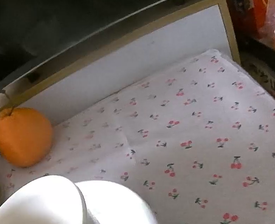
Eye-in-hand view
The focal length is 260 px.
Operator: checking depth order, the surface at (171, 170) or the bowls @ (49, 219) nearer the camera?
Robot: The bowls @ (49, 219), it seems.
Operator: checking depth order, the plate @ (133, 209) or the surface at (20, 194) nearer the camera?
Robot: The surface at (20, 194), it seems.
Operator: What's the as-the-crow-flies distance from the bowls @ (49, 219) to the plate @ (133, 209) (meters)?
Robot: Looks like 0.085m.
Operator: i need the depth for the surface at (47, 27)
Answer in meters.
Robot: It's 0.346m away.
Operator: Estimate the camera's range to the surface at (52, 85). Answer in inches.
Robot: Estimated at 17.1in.
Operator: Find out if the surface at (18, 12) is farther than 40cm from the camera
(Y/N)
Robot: N
